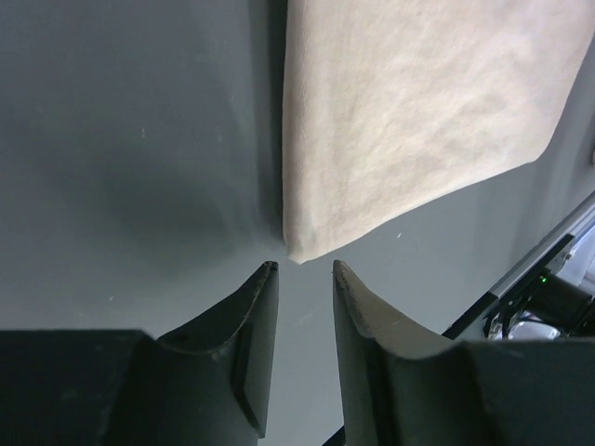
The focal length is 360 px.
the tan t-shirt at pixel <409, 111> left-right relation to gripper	Right.
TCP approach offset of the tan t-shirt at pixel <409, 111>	0.06 m.
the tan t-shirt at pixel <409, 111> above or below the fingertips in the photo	Above.
